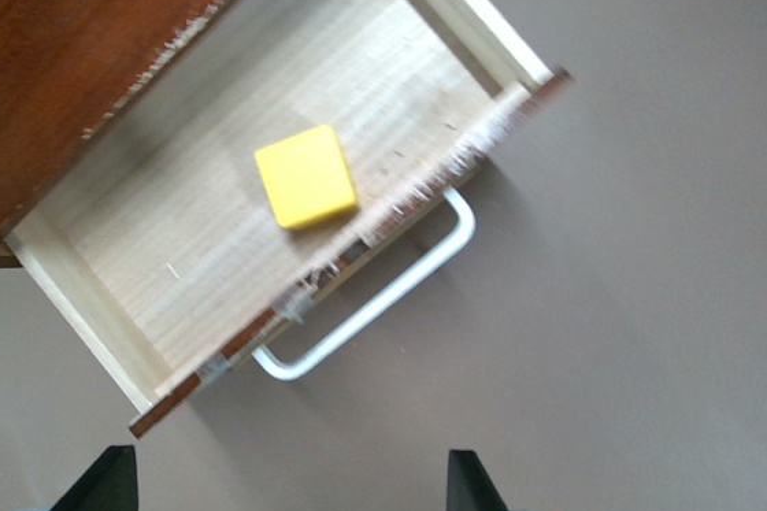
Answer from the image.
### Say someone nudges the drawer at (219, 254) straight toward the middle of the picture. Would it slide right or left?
right

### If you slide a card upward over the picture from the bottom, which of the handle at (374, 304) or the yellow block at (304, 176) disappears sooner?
the handle

